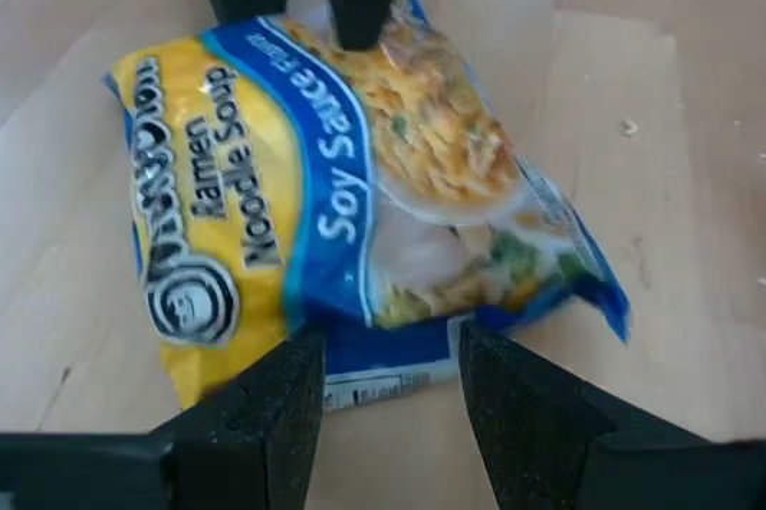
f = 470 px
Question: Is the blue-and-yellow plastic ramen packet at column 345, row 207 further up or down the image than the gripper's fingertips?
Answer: up

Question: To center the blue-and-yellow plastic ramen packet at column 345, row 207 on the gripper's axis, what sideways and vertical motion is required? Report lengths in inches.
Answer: 0.4 inches left and 1.1 inches up

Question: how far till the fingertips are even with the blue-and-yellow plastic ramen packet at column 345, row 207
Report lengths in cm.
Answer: roughly 1.0 centimeters

